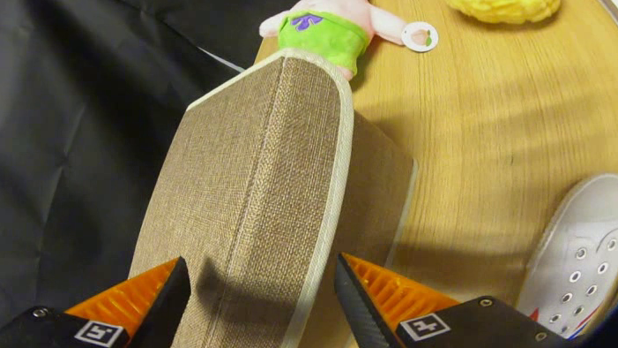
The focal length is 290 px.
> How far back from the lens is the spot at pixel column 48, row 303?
56.8 cm.
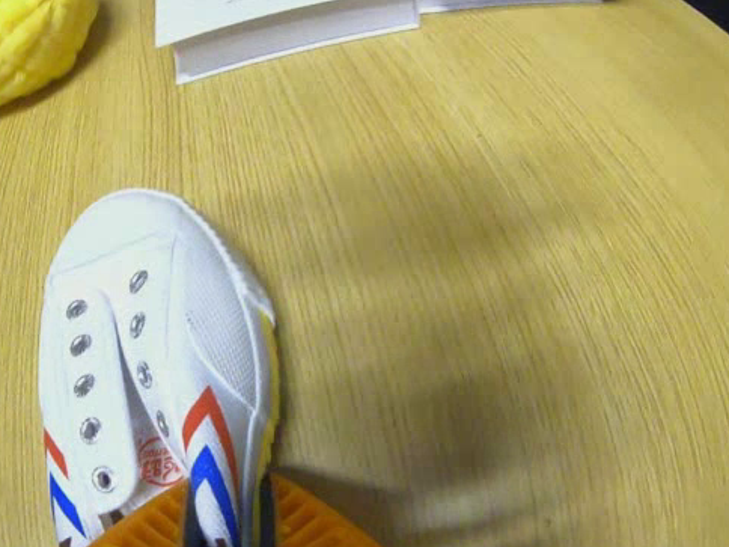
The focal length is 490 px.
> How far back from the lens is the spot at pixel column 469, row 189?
22.2 cm.
